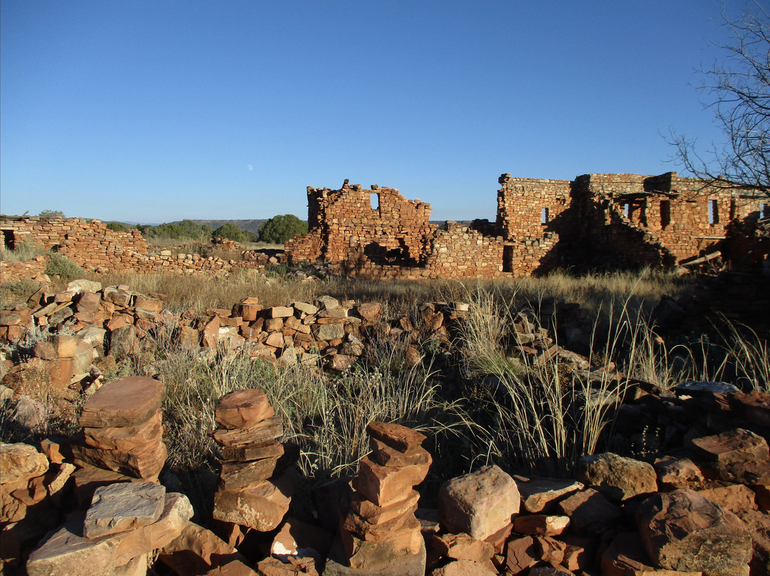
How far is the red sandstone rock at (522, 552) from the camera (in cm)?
239.1
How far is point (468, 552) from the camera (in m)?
2.328
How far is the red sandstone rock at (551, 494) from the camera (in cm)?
261.3
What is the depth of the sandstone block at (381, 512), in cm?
223.2
